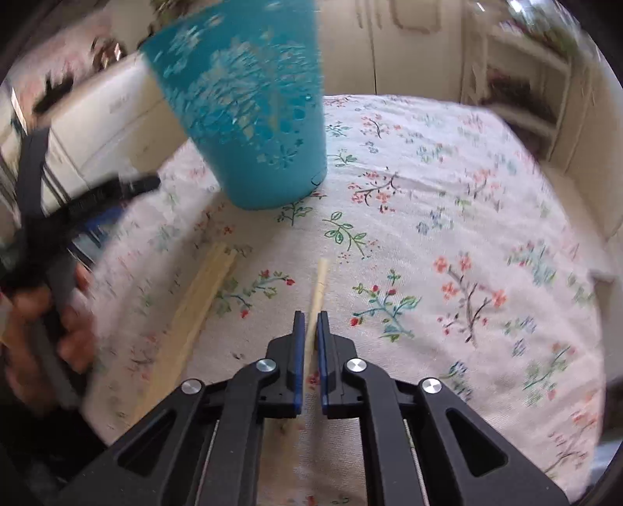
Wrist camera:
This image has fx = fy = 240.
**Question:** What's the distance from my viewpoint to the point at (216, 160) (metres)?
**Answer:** 0.150 m

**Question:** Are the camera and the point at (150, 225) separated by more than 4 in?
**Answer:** yes

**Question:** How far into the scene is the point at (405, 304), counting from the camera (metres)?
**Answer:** 0.128 m

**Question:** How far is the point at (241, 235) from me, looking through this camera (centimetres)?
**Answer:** 18.0 cm

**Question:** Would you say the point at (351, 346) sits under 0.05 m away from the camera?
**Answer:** no

